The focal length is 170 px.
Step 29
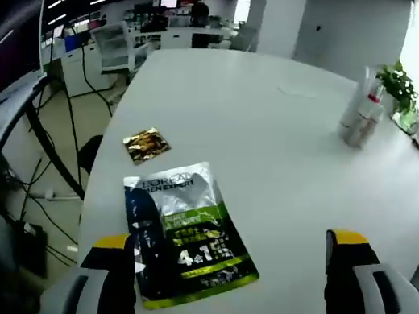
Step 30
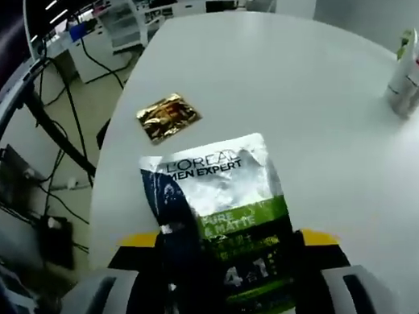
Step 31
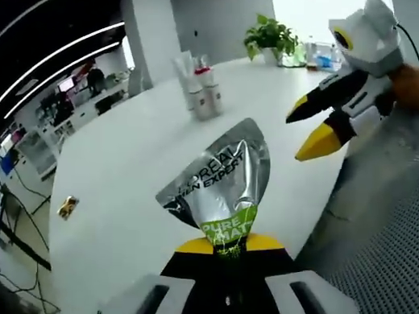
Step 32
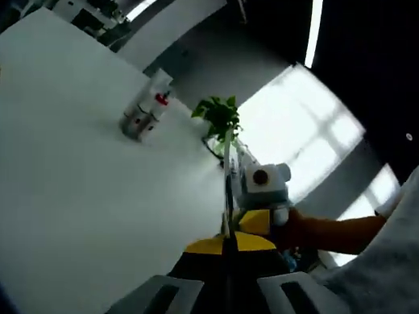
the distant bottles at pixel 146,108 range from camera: 40 centimeters
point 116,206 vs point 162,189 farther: point 162,189
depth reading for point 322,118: 222 centimeters
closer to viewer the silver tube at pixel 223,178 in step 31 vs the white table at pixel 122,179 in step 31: the silver tube
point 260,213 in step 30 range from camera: 12 centimeters
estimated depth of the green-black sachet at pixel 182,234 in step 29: 16 centimeters
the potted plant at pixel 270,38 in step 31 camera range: 87 centimeters
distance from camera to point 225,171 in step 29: 23 centimeters
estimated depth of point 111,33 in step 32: 137 centimeters
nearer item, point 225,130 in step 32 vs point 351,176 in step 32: point 225,130 in step 32
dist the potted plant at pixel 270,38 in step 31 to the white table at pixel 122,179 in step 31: 113 centimeters
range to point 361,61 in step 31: 10 centimeters
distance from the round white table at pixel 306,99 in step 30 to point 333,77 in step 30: 13 centimeters
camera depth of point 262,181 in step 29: 22 centimeters
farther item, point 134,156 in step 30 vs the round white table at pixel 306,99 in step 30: the round white table at pixel 306,99 in step 30
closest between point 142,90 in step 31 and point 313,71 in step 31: point 313,71 in step 31
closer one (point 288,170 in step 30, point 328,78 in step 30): point 288,170 in step 30
